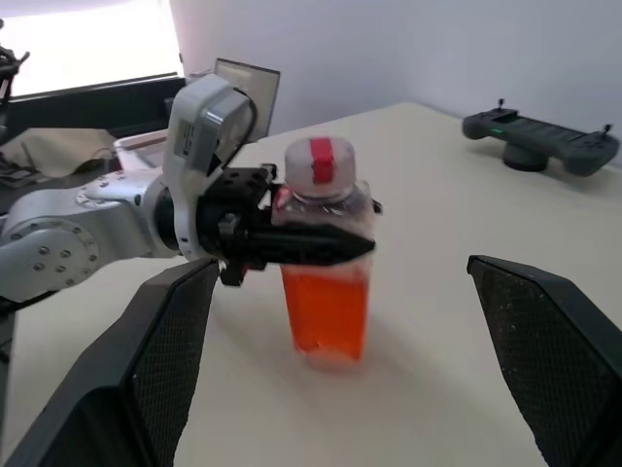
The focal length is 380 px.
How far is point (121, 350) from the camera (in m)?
0.06
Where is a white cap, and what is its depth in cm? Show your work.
Position in the image: (321, 167)
Opposite edges: (286, 167), (355, 167)
Span in the image = 355 - 286 = 69 px
Real span ≈ 3.8 cm
Distance from the camera = focal length · real span / span in the image = 380 · 3.8 / 69 = 20.9 cm
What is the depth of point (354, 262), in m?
0.23
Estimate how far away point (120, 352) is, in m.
0.06
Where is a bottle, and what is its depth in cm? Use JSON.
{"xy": [323, 192], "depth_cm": 21.3}
